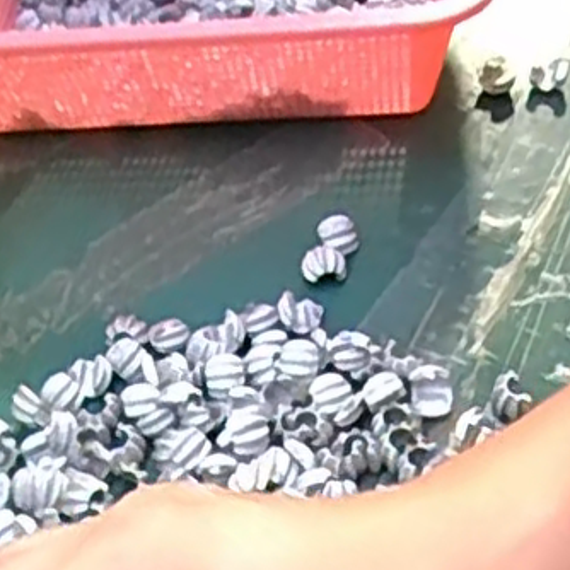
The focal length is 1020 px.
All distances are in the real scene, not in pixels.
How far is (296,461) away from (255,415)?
2.2 cm

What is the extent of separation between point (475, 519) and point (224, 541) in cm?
5.8

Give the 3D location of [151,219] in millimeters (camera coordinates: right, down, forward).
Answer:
(-57, -28, 437)

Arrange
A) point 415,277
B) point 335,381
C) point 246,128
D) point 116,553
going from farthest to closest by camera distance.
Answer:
point 246,128
point 415,277
point 335,381
point 116,553

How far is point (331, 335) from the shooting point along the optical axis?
1.261ft

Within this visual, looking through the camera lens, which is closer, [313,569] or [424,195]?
[313,569]

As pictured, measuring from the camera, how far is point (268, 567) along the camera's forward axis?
0.195 m

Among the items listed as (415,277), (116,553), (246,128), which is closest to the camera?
(116,553)

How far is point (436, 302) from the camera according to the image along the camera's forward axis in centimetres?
39.1

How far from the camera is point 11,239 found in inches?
17.21

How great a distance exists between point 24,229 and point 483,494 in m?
0.273

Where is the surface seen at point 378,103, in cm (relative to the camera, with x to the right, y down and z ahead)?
(4.0, -7.9, 44.6)

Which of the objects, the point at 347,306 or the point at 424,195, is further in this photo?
the point at 424,195

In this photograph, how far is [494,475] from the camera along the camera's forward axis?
23.4cm

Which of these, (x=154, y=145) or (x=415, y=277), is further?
(x=154, y=145)

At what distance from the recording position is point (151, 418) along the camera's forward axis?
35.7 centimetres

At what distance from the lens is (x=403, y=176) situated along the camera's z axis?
0.440 metres

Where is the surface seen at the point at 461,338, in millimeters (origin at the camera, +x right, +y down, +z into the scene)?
(65, 20, 377)

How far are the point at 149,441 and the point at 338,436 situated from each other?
6.6 centimetres

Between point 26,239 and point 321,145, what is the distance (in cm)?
13.5

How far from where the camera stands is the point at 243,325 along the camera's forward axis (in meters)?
0.382

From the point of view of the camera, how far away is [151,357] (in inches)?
14.74

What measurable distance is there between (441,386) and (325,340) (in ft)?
0.147
